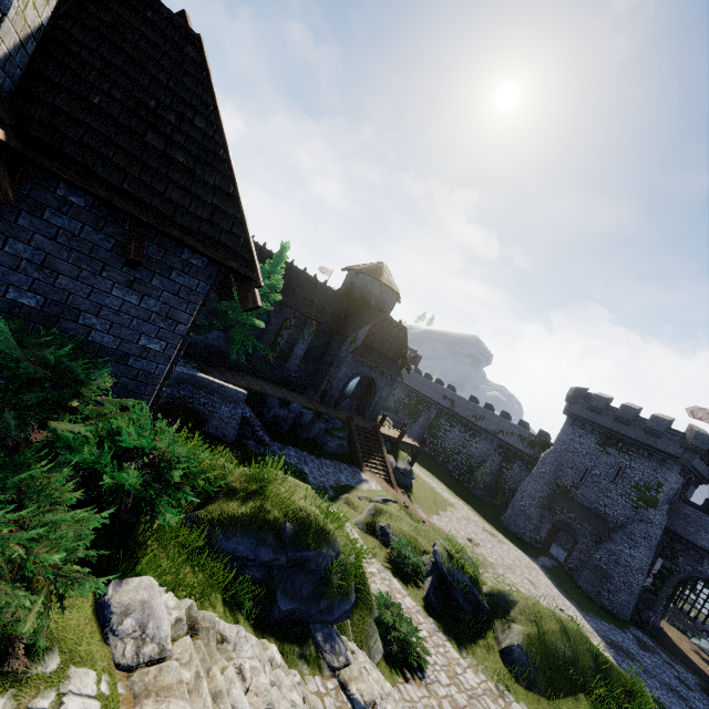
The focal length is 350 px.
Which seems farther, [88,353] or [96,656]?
[88,353]

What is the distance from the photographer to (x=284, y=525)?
6969mm

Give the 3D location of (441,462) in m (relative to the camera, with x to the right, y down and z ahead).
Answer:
(12.76, 15.85, 52.03)

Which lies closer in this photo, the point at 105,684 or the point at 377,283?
the point at 105,684

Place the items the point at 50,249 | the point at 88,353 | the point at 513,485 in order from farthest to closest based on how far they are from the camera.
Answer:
the point at 513,485 → the point at 88,353 → the point at 50,249

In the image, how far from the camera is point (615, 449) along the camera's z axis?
113 ft

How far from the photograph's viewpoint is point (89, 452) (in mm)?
4035

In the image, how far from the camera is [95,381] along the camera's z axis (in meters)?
4.18

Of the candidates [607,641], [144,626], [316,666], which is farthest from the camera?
[607,641]

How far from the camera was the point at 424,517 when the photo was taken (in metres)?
27.7

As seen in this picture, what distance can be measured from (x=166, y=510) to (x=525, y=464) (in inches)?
1844

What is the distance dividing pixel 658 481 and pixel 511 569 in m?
16.5

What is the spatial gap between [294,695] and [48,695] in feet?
11.4

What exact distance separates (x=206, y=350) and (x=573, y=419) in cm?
3694

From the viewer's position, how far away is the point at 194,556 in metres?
5.46

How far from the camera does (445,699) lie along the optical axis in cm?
908

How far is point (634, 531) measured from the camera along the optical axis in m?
31.2

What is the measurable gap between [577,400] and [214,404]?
37.1 m

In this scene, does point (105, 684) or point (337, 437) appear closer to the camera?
point (105, 684)

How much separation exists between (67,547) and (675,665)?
41.2 metres

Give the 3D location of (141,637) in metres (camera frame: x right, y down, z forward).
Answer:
(-1.85, 2.46, 3.08)

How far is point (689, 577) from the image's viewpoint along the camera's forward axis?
98.6ft

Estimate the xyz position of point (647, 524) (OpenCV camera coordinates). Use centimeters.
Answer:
(2551, 1480, 3086)
